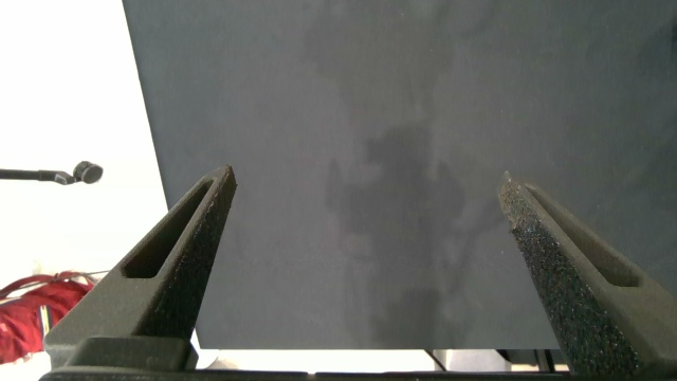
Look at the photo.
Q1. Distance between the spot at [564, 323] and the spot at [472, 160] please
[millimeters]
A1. 256mm

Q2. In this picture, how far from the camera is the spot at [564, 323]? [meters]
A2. 0.09m

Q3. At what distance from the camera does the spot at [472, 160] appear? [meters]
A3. 0.33m

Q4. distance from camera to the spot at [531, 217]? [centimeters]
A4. 10cm

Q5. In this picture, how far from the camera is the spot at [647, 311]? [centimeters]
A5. 7cm

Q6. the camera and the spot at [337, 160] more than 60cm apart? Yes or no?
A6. no

